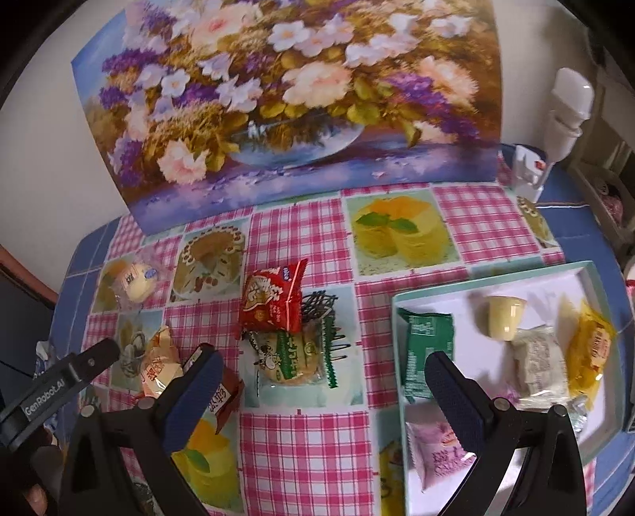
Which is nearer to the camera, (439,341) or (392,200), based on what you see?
(439,341)

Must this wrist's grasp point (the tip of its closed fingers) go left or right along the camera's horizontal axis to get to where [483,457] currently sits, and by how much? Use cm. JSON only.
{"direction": "right", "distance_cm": 4.4}

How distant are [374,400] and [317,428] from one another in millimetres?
57

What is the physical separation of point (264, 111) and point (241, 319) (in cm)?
23.6

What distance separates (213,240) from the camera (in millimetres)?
315

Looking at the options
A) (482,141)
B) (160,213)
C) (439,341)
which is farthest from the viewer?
(160,213)

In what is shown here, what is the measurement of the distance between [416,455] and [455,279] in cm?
17.3

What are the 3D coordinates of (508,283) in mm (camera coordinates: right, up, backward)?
(193, -4, -198)

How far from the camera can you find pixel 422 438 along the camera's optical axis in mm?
140

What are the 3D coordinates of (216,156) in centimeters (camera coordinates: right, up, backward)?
(-13.9, 16.2, -27.0)

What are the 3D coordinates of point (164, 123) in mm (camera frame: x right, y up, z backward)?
(-209, 207, -223)

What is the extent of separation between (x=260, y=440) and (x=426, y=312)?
19.9 centimetres

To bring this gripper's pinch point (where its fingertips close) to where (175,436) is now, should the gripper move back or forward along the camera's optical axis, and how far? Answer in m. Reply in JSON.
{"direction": "back", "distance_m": 0.071}

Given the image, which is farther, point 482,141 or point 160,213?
point 160,213

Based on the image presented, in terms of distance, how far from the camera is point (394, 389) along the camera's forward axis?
19.3 centimetres

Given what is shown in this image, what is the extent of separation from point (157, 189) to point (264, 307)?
277 mm

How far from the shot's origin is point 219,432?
7.68 inches

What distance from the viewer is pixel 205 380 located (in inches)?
3.36

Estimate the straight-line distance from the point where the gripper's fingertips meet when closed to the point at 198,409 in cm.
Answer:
7.3

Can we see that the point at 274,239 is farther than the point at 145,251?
No

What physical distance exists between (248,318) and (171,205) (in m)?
0.25

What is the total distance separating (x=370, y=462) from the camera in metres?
0.17

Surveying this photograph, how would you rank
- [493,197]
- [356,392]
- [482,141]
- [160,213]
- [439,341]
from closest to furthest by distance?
[439,341] < [356,392] < [482,141] < [493,197] < [160,213]

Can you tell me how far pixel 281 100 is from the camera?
0.22m

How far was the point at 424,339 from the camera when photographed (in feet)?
0.59

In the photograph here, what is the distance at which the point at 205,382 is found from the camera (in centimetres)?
8.5

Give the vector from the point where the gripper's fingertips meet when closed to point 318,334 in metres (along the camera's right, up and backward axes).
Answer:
(-0.004, -0.016, -0.100)
